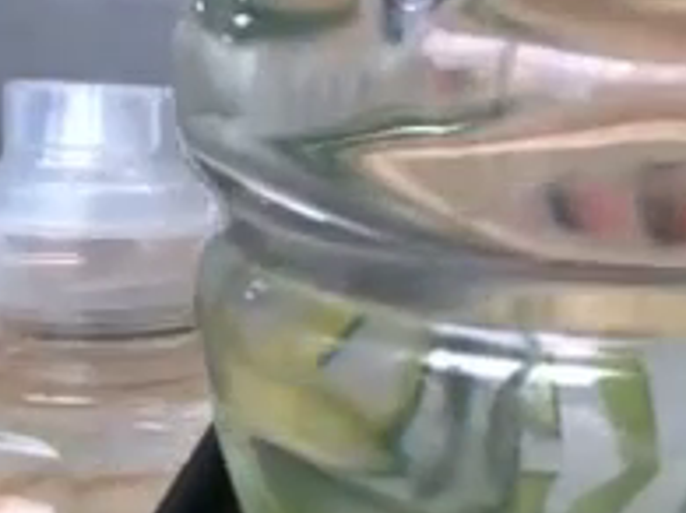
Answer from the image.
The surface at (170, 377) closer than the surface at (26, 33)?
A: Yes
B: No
A
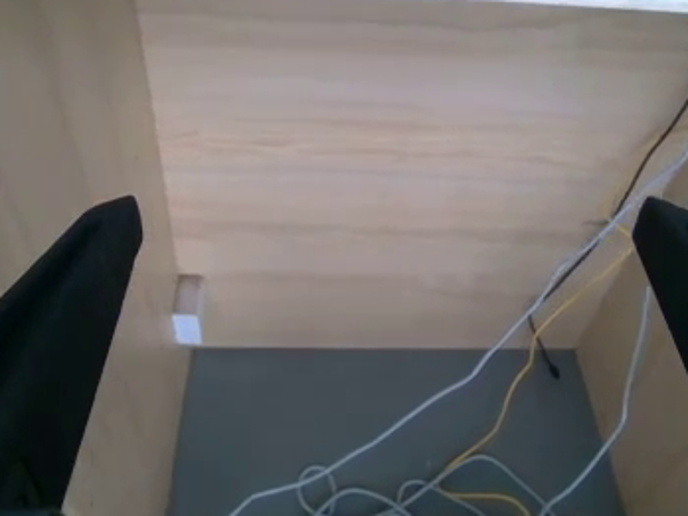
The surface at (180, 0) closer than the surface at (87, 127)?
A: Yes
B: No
B
